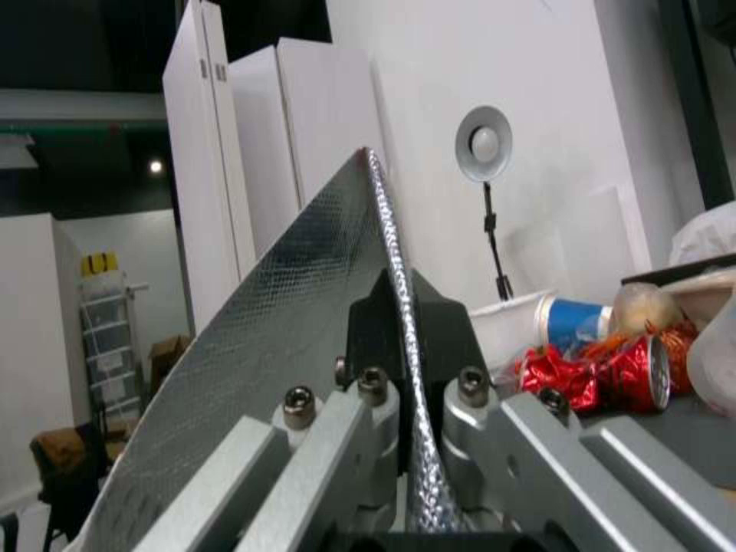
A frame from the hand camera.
**Question:** Does pixel x=318, y=359 or pixel x=167, y=356 sit farther from the camera?
**Answer:** pixel x=167, y=356

**Question:** Which one is more in the foreground, pixel x=55, y=395 or pixel x=702, y=463?
**Answer:** pixel x=702, y=463

**Question:** How far back from the lens is pixel x=188, y=42?
**Answer:** 1.21 meters

